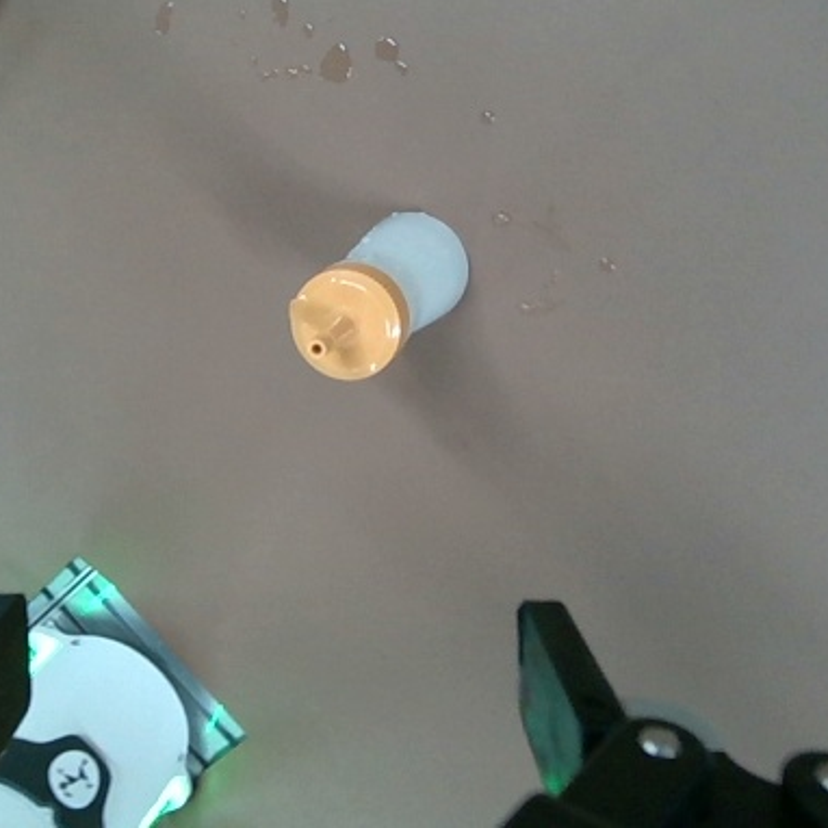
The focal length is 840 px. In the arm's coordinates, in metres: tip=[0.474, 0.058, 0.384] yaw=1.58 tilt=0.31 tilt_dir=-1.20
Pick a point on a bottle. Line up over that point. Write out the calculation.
Bottle: at (402, 276)
Spot straight below the gripper: (488, 274)
Offset right in the image ≈ -0.031 m
Offset up in the image ≈ 0.018 m
Image right, in the arm's axes = (cos(yaw), sin(yaw)) = (cos(1.58), sin(1.58)) = (-0.009, 1.000)
Image up, in the arm's axes = (-sin(yaw), cos(yaw)) = (-1.000, -0.009)
Move = offset right * image right + offset up * image up = -0.031 * (-0.009, 1.000) + 0.018 * (-1.000, -0.009) = (-0.018, -0.031) m
Target = tip + move = (0.474, 0.058) + (-0.018, -0.031) = (0.456, 0.027) m
Length of the move = sqrt((-0.018)^2 + (-0.031)^2) = 0.036 m
Lined up already (within 0.02 m)? 0.036 >= 0.02, so no
